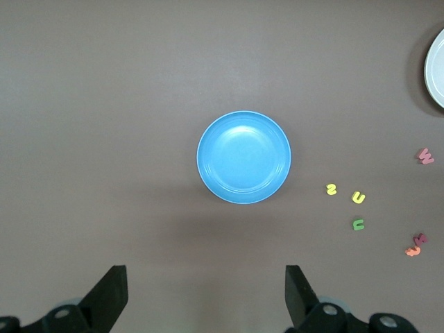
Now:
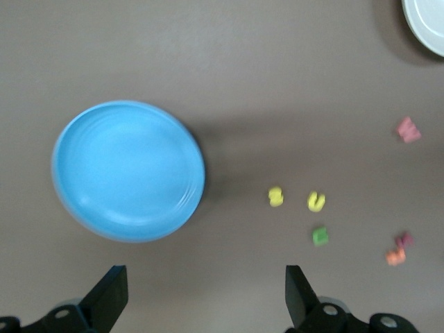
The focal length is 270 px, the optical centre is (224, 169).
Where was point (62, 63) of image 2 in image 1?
[216, 85]
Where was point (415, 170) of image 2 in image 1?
[430, 186]
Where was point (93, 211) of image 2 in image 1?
[211, 179]
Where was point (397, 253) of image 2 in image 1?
[414, 249]
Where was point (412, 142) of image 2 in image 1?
[428, 164]
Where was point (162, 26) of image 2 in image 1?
[279, 72]
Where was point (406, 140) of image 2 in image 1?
[424, 162]
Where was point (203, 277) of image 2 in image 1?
[271, 243]
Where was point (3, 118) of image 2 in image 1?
[172, 112]
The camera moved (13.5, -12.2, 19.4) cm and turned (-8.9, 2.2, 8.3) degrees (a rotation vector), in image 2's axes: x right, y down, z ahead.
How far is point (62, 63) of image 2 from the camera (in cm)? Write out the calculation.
Same point in image 1: (216, 85)
Lens distortion: small
With the camera's turn undone = (216, 85) rotated by (8.9, -2.2, -8.3) degrees = (189, 39)
Disparity in x = 189 − 62 = 127 px
Pixels from centre = 189 − 224 = -35 px
Depth = (focal length × move right − pixels from centre × move ahead) ÷ disparity = (270 × 13.5 − (-35) × 19.4) ÷ 127 = (3645 − (-679)) ÷ 127 = 4324 ÷ 127 = 34.0 cm
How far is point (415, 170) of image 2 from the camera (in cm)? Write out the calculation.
Same point in image 1: (430, 186)
Lens distortion: small
With the camera's turn undone = (430, 186) rotated by (8.9, -2.2, -8.3) degrees = (413, 115)
Disparity in y = 115 − 170 = -55 px
Pixels from centre = 115 − 169 = -54 px
Depth = (focal length × move down − pixels from centre × move ahead) ÷ disparity = (270 × (-12.2) − (-54) × 19.4) ÷ (-55) = (-3294 − (-1047.6)) ÷ (-55) = -2246.4 ÷ (-55) = 40.8 cm
